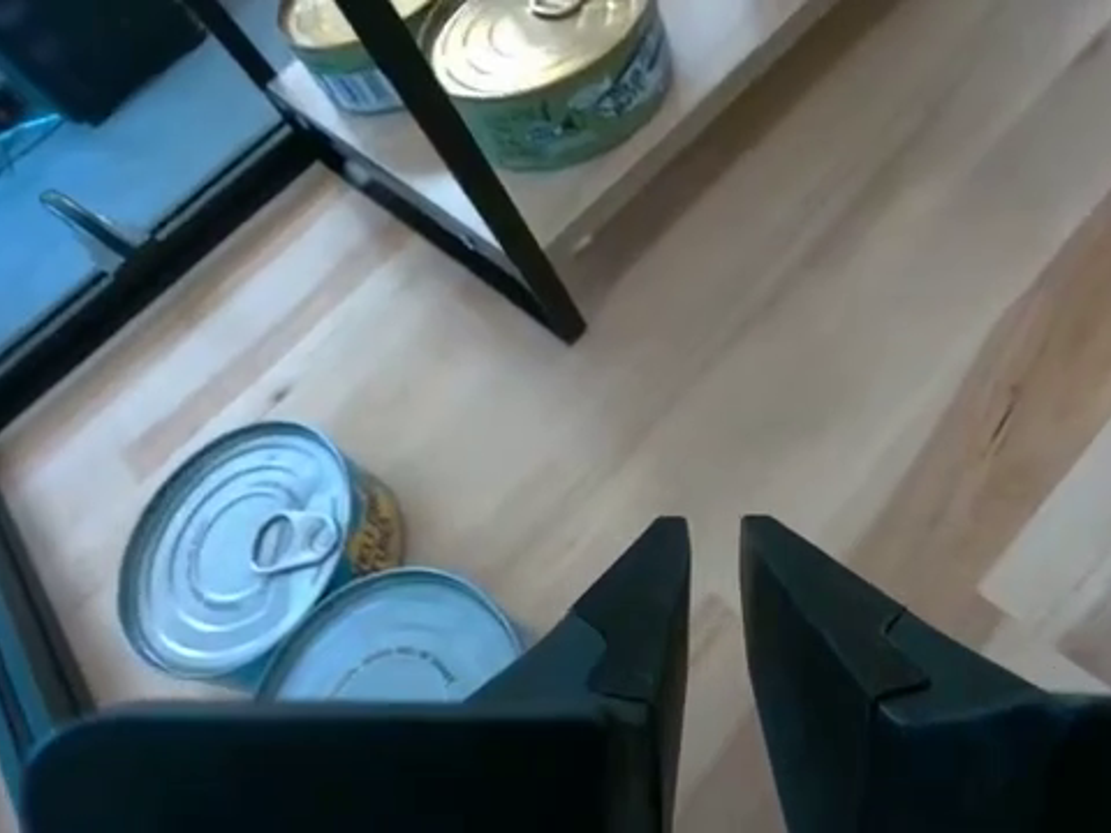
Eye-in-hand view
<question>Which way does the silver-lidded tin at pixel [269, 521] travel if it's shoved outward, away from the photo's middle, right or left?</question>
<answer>Left</answer>
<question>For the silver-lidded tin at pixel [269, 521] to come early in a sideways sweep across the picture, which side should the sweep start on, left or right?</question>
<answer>Left</answer>
